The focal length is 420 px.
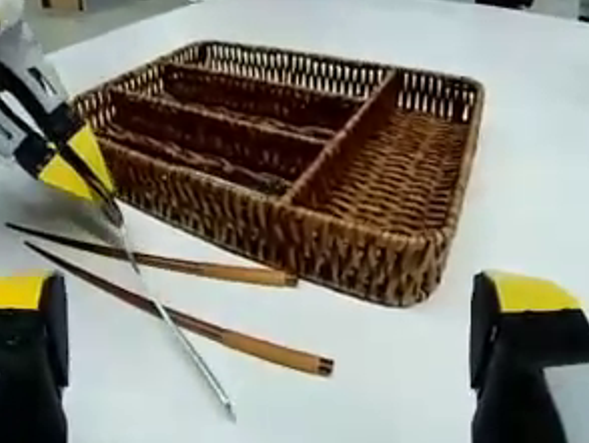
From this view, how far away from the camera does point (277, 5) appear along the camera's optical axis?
0.90 metres

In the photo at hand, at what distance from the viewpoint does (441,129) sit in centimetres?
40.6

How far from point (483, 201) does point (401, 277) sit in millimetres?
142

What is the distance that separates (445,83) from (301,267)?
26.0 centimetres

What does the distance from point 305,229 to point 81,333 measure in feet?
0.48

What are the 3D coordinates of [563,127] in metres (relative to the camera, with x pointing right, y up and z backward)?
(0.331, 0.090, -0.437)

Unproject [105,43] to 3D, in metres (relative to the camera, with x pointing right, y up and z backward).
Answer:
(-0.348, 0.312, -0.671)

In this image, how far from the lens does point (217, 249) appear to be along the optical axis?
0.959 ft

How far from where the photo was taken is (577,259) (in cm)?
26.7

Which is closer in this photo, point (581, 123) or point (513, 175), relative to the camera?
point (513, 175)

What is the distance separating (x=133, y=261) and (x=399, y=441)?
0.655 feet

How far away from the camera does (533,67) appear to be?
61.2 centimetres

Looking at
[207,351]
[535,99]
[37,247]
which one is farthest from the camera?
[535,99]

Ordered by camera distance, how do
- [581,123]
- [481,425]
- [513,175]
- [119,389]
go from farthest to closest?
[581,123] → [513,175] → [119,389] → [481,425]

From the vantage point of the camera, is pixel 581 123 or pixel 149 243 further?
pixel 581 123

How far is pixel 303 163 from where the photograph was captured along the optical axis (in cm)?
32.5

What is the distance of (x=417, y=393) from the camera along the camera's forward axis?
0.665 ft

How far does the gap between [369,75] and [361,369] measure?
12.66 inches

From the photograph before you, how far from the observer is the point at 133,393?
0.649 feet

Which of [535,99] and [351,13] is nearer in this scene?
[535,99]

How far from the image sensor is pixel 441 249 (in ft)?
0.75

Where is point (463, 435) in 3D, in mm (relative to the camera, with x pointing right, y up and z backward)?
(82, -111, -180)

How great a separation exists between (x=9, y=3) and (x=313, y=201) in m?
0.23
